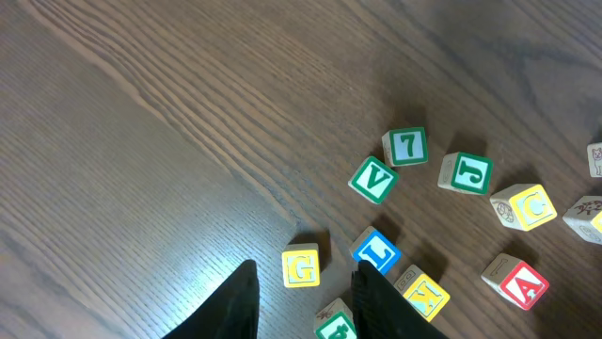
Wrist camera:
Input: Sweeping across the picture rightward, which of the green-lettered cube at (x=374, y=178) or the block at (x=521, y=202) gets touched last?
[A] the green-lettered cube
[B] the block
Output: [B] the block
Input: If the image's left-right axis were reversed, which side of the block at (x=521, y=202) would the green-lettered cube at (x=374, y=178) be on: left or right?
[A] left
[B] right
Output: [B] right
